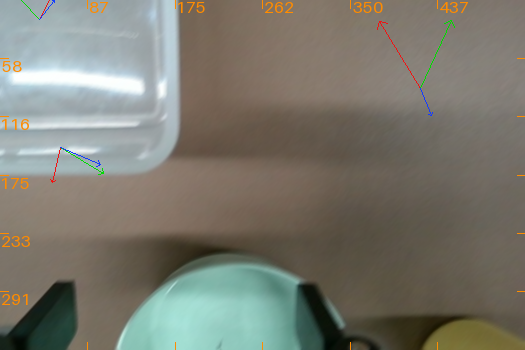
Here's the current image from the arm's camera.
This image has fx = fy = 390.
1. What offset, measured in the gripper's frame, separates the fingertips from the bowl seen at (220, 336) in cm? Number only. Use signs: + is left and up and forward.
[-1.7, -4.9, 6.3]
